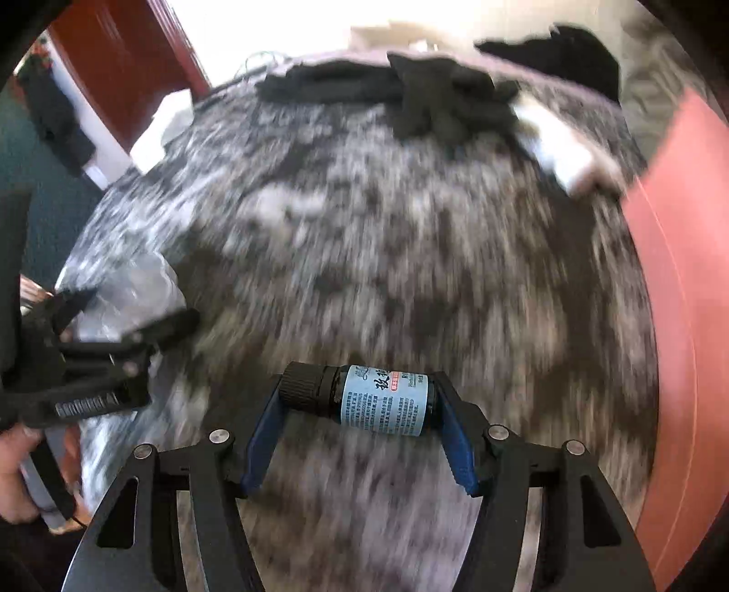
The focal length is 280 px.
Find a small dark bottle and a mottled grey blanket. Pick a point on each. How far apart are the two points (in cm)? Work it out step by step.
Small dark bottle: pixel (373, 399), depth ~ 9.3 cm
Mottled grey blanket: pixel (315, 237), depth ~ 16.4 cm
Gap in the image plane ~ 8.0 cm
Depth gap = 16.4 - 9.3 = 7.1 cm
Total distance = sqrt(gap in the image plane**2 + depth gap**2) = sqrt(8.0**2 + 7.1**2) = 10.7 cm
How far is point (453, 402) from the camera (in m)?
0.087
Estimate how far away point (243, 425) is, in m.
0.075
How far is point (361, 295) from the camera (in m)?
0.142
